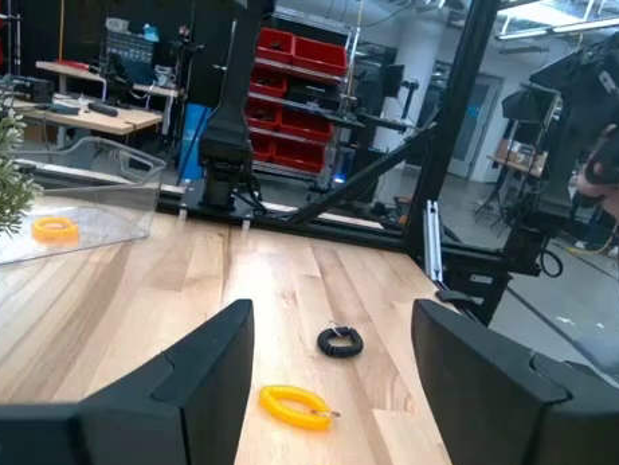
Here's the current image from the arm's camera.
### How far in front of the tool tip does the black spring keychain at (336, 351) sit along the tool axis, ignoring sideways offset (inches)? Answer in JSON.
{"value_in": 11.2}

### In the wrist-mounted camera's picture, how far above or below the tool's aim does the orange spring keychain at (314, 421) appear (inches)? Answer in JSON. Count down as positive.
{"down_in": 7.6}

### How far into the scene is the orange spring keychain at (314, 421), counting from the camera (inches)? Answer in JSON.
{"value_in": 13.6}

